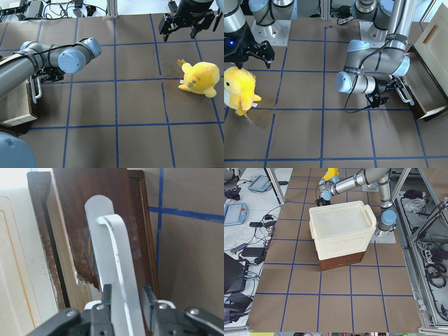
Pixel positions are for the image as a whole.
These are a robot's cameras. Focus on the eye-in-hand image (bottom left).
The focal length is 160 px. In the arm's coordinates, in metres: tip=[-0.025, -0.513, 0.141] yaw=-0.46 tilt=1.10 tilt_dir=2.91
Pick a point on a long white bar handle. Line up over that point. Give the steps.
Long white bar handle: at (115, 238)
Where the gripper would land: (221, 258)
Gap right in the picture ≈ -0.002 m
Gap up in the picture ≈ 0.055 m
Picture right, in the arm's axes = (cos(yaw), sin(yaw)) = (cos(-0.46), sin(-0.46)) = (0.896, -0.444)
Picture up, in the arm's axes = (-sin(yaw), cos(yaw)) = (0.444, 0.896)
Move = gap right × picture right + gap up × picture up = -0.002 × (0.896, -0.444) + 0.055 × (0.444, 0.896) = (0.023, 0.050) m
Goal = tip + move = (-0.025, -0.513) + (0.023, 0.050) = (-0.002, -0.463) m
Length of the move = √(0.023² + 0.050²) = 0.055 m
Lined up already (within 0.02 m)? 0.055 ≥ 0.02, so no
